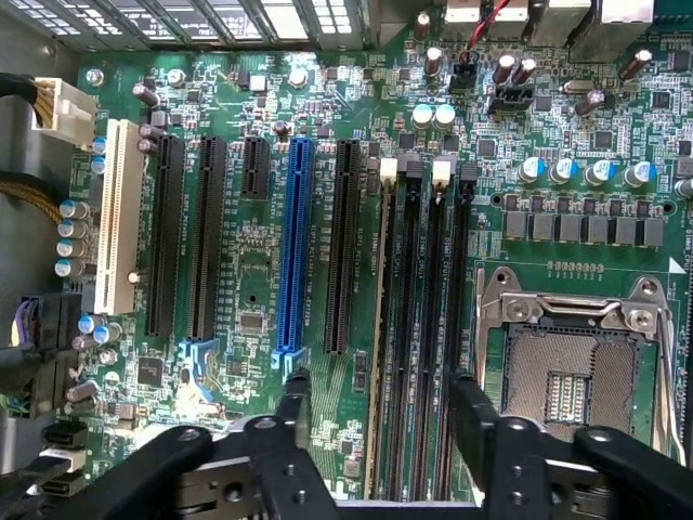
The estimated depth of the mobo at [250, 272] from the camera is 192 millimetres.
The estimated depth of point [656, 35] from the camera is 170 millimetres.
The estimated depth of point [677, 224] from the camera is 168 millimetres.
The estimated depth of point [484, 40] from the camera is 178 millimetres.
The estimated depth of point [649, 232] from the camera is 163 millimetres.
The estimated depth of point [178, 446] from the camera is 95 millimetres.
